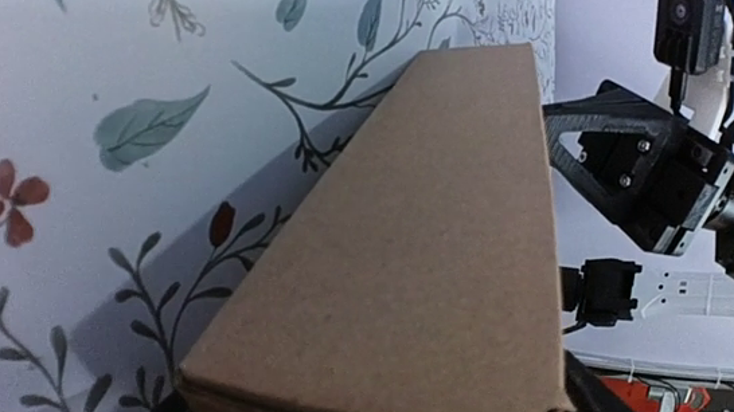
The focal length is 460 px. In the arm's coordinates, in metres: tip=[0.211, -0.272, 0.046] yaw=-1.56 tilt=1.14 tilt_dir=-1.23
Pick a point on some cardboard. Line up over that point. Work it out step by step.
Cardboard: at (387, 341)
Going straight down, the gripper lands at: (237, 327)
Gap right in the image ≈ -0.026 m, ignoring height (the point only appears right of the landing spot because of the viewpoint)
Gap up in the image ≈ 0.027 m, ignoring height (the point only appears below the landing spot because of the viewpoint)
Image right, in the arm's axes = (cos(yaw), sin(yaw)) = (cos(-1.56), sin(-1.56)) = (0.011, -1.000)
Image up, in the arm's axes = (-sin(yaw), cos(yaw)) = (1.000, 0.011)
Move = gap right * image right + gap up * image up = -0.026 * (0.011, -1.000) + 0.027 * (1.000, 0.011) = (0.027, 0.026) m
Goal = tip + move = (0.211, -0.272) + (0.027, 0.026) = (0.238, -0.246) m
Length of the move = sqrt(0.027^2 + 0.026^2) = 0.037 m
Lined up already (within 0.02 m)? 0.037 >= 0.02, so no
